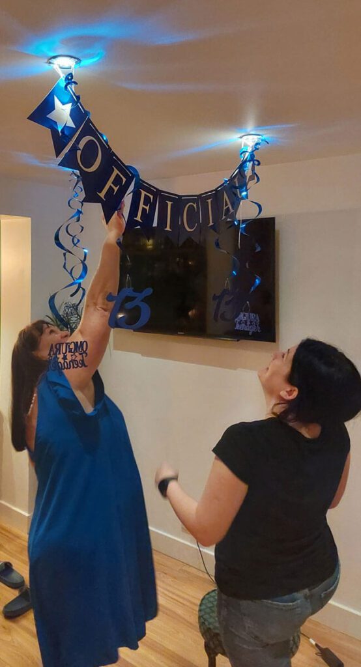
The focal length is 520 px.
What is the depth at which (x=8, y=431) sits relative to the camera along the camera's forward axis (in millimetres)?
1666

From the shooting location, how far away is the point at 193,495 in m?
2.19

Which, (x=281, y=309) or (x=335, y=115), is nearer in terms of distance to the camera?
(x=335, y=115)

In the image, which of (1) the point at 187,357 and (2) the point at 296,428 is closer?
(2) the point at 296,428

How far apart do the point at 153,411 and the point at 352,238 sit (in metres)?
1.04

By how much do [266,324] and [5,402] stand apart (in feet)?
3.42

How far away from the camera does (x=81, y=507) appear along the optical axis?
1425mm

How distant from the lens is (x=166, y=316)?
6.17 ft

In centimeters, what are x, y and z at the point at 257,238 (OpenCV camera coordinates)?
(29, -37, 201)

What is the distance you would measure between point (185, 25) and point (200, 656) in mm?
2143

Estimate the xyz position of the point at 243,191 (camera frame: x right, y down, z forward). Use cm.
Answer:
(20, -45, 165)

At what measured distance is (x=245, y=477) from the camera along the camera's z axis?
1334 millimetres

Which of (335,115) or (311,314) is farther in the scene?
(311,314)

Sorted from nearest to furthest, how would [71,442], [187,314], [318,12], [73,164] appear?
[318,12], [73,164], [71,442], [187,314]

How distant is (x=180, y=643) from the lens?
6.90 feet

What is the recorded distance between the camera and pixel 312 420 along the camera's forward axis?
4.53 ft

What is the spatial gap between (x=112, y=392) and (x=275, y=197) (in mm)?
1083

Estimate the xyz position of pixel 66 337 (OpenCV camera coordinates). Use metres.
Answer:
(-0.31, 0.01, 1.43)

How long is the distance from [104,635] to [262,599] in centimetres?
47

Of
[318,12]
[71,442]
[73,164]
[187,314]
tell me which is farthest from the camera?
[187,314]

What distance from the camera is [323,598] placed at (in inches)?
57.2

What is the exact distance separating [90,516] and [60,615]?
0.27 metres

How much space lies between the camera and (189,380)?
2.16 m
